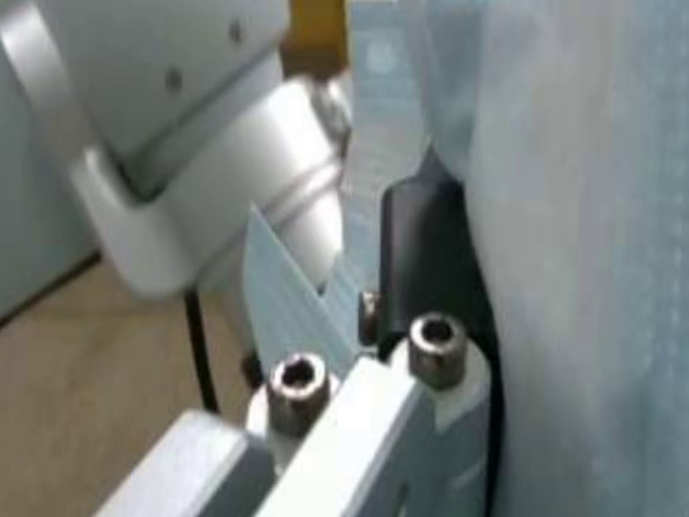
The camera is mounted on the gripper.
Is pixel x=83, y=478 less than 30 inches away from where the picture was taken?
no
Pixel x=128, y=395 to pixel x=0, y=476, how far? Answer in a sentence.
The Euclidean distance from pixel x=128, y=395 to pixel x=0, y=476 measures 7.8 inches.
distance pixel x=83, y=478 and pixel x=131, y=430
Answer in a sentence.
The 3D distance between pixel x=83, y=478 and pixel x=131, y=430 comes to 3.6 inches.
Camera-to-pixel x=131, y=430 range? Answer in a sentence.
The camera sees pixel x=131, y=430 at a depth of 44.7 inches.
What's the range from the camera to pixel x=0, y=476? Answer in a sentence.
The picture puts pixel x=0, y=476 at a depth of 43.4 inches.
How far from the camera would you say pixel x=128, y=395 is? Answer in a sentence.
Looking through the camera, pixel x=128, y=395 is about 47.6 inches away.
